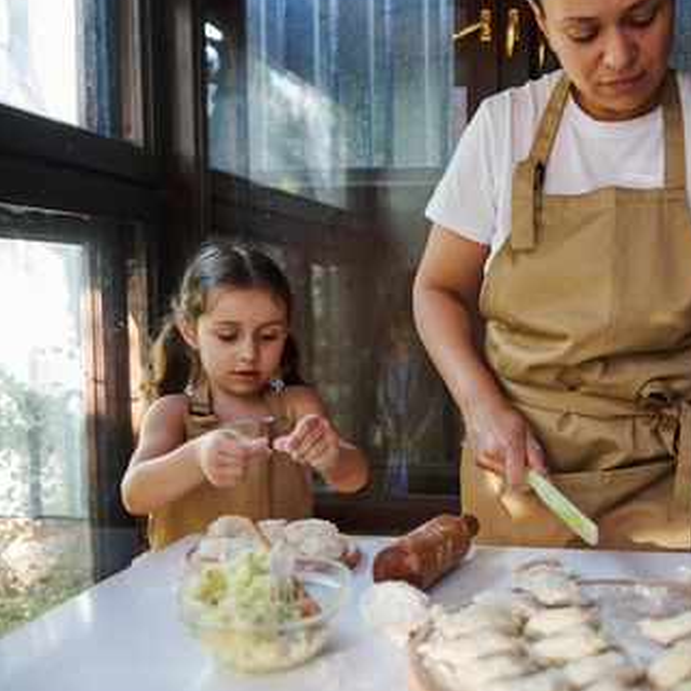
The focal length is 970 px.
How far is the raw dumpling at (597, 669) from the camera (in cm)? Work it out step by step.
Endpoints: (563, 675), (642, 669)
Actual span ≈ 7.0 cm
Span in pixels = √((642 − 563)² + (675 − 669)²) = 79 px
Depth = focal length × actual span / span in pixels = 970 × 7.0 / 79 = 85.9 cm
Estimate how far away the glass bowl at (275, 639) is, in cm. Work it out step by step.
Endpoints: (181, 615), (351, 595)
Actual span ≈ 16.6 cm
Span in pixels = √((351 − 181)² + (615 − 595)²) = 171 px
Depth = focal length × actual span / span in pixels = 970 × 16.6 / 171 = 94.2 cm
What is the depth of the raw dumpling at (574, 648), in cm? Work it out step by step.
Endpoints: (531, 656), (603, 634)
Actual span ≈ 7.0 cm
Span in pixels = √((603 − 531)² + (656 − 634)²) = 75 px
Depth = focal length × actual span / span in pixels = 970 × 7.0 / 75 = 90.5 cm
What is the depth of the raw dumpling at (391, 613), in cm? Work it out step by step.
Endpoints: (365, 590), (423, 627)
Actual span ≈ 7.3 cm
Span in pixels = √((423 − 365)² + (627 − 590)²) = 69 px
Depth = focal length × actual span / span in pixels = 970 × 7.3 / 69 = 102.6 cm
